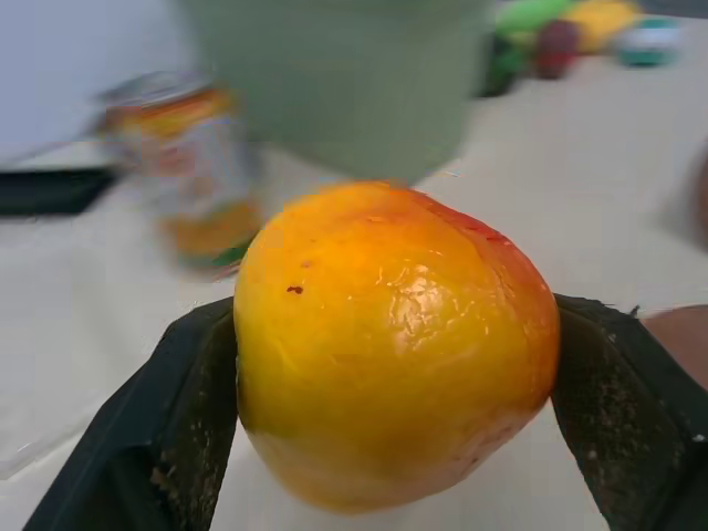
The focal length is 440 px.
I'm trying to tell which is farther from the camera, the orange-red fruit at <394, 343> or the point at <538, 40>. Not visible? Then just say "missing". The point at <538, 40>.
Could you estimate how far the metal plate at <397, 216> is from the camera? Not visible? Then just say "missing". missing
